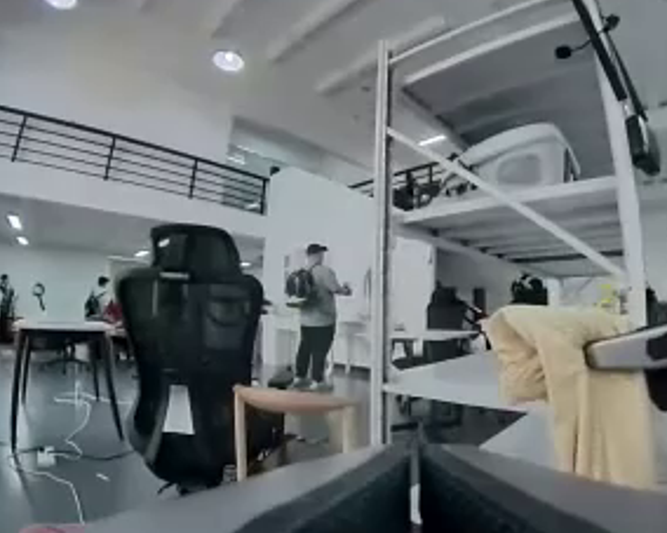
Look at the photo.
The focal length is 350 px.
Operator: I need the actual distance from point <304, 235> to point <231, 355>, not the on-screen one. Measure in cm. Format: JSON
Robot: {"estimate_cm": 488.5}
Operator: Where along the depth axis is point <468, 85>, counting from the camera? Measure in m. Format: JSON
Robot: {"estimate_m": 0.923}
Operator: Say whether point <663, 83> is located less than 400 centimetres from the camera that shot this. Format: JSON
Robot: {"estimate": true}
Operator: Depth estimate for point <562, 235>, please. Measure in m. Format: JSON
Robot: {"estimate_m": 0.564}
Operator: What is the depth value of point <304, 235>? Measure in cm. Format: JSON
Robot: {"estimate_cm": 595.8}
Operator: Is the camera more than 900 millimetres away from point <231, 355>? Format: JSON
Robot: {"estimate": true}
